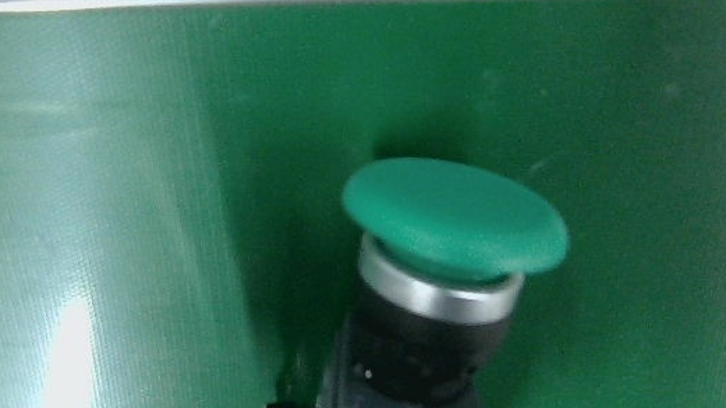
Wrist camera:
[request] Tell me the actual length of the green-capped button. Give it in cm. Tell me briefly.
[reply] Probably 4.1 cm.
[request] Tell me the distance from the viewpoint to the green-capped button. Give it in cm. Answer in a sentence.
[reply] The green-capped button sits about 11.1 cm away.
